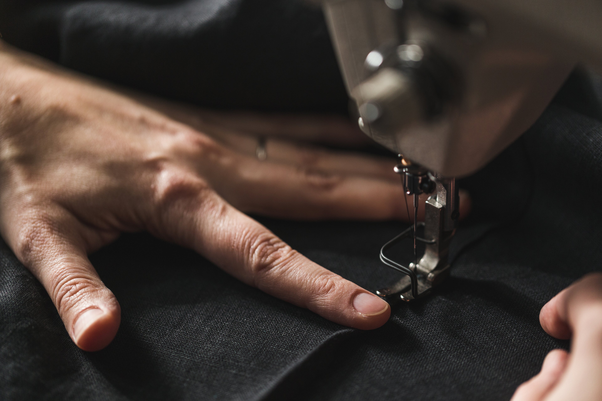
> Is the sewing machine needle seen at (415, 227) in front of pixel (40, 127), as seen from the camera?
yep
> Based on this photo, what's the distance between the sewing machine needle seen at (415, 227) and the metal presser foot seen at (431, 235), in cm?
Around 0.7 cm, point to point.
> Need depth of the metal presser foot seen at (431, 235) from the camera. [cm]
Close to 17.3 cm.
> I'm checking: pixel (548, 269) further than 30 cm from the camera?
nope
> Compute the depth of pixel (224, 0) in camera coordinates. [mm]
Somewhere near 230 mm.
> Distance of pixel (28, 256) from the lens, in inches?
The depth is 6.9 in.
